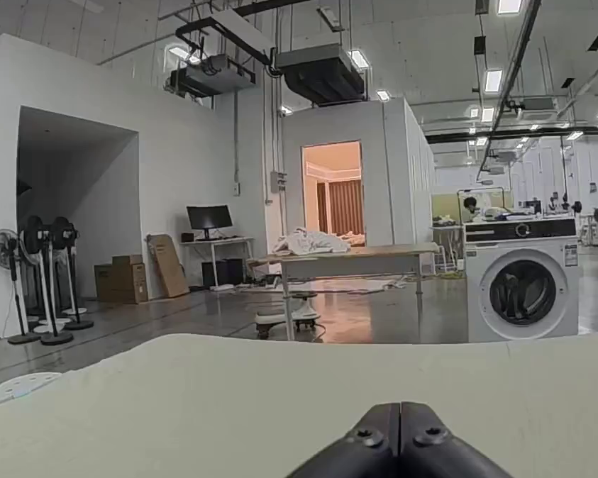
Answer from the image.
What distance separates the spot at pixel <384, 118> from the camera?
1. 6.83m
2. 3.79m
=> 1
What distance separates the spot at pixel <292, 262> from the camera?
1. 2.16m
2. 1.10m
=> 1
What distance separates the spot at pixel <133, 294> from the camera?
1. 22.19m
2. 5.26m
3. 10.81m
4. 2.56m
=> 2
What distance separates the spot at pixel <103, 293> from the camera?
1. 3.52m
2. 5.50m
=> 2
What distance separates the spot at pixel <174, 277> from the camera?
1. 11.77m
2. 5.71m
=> 2
